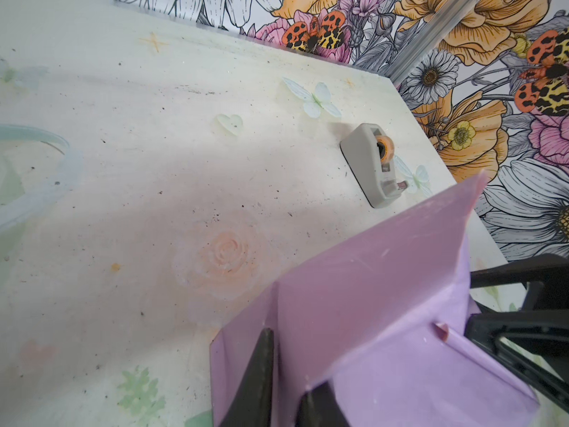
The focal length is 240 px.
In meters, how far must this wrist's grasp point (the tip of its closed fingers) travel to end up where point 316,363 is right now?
0.026

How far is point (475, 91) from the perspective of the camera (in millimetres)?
555

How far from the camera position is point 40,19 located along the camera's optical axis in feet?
0.795

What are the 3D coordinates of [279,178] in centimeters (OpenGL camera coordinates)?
(-0.7, 4.1, -30.2)

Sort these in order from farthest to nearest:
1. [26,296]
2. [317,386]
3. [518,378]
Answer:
[26,296]
[518,378]
[317,386]

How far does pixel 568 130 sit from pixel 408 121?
0.280 meters

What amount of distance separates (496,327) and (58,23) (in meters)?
0.449

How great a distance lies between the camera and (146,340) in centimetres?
17.6

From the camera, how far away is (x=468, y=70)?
559 millimetres

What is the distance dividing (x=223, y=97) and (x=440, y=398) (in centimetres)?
34.0

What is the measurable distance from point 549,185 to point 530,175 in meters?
0.034

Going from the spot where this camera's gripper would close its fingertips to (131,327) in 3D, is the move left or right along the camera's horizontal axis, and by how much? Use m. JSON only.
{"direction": "left", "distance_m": 0.110}

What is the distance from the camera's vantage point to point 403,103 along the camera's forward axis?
607 mm

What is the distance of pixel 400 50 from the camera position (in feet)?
2.056

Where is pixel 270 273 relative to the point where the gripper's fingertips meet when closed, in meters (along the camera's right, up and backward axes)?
(-0.014, -0.008, -0.147)

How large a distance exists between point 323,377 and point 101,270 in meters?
0.185

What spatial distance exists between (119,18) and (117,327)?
33.6 cm

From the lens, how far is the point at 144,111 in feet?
0.831

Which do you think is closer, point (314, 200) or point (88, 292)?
point (88, 292)

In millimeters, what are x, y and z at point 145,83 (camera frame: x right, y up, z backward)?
(-158, 138, -269)

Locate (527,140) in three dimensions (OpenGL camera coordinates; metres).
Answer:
(0.515, 0.145, -0.500)

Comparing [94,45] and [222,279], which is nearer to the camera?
[222,279]

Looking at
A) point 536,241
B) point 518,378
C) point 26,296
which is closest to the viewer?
point 518,378

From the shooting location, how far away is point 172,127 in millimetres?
260

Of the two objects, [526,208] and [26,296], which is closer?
[26,296]

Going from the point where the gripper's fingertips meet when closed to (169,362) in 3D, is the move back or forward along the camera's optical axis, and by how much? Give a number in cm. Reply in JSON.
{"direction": "forward", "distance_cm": 8.1}

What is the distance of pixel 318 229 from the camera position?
11.68 inches
